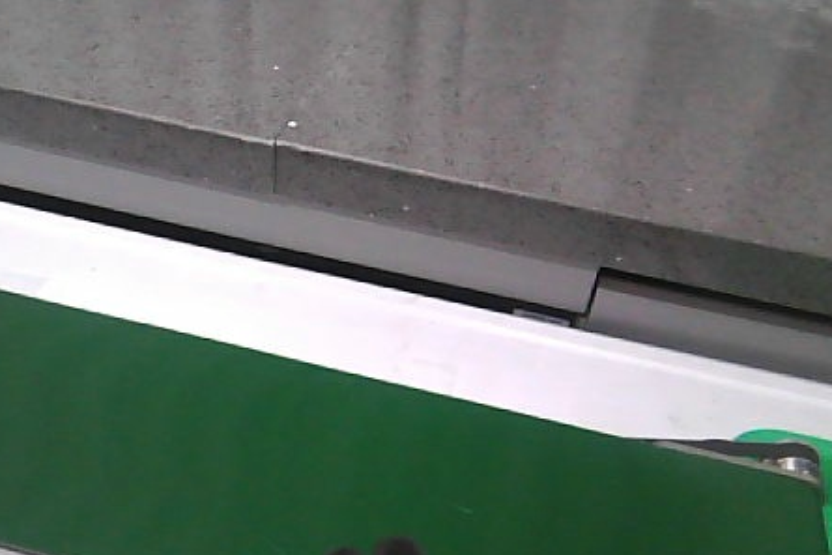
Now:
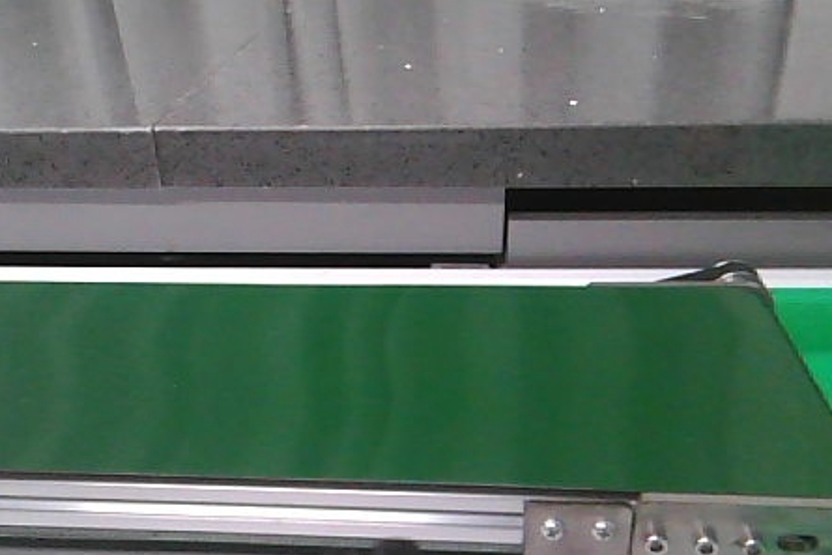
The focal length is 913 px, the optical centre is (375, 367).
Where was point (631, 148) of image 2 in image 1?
[733, 259]
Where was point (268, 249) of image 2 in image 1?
[362, 264]
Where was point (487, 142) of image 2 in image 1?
[593, 224]
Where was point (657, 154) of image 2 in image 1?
[757, 270]
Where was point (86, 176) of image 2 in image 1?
[203, 170]
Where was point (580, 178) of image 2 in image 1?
[677, 274]
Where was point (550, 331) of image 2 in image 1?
[610, 497]
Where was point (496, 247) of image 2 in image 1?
[580, 307]
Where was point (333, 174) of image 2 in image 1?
[438, 219]
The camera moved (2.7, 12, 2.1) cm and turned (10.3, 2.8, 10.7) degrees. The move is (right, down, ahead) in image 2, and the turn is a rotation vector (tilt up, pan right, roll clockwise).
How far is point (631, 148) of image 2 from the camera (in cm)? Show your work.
In image 1: (733, 259)
Lens distortion: small
Without the rotation = (733, 259) rotated by (-10.3, -2.8, -10.7) degrees = (669, 365)
Parallax in y = 365 - 148 = 217 px
Pixels from centre = 365 - 367 = -2 px
Depth = (focal length · move down - pixels from centre · move ahead) / parallax = (913 · 12 - (-2) · 2.1) / 217 = (10956 - (-4.2)) / 217 = 10960.2 / 217 = 50.5 cm
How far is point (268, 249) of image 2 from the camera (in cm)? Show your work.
In image 1: (362, 264)
Lens distortion: small
Without the rotation = (362, 264) rotated by (-10.3, -2.8, -10.7) degrees = (314, 436)
Parallax in y = 436 - 249 = 187 px
Pixels from centre = 436 - 367 = 69 px
Depth = (focal length · move down - pixels from centre · move ahead) / parallax = (913 · 12 - 69 · 2.1) / 187 = (10956 - 144.9) / 187 = 10811.1 / 187 = 57.8 cm
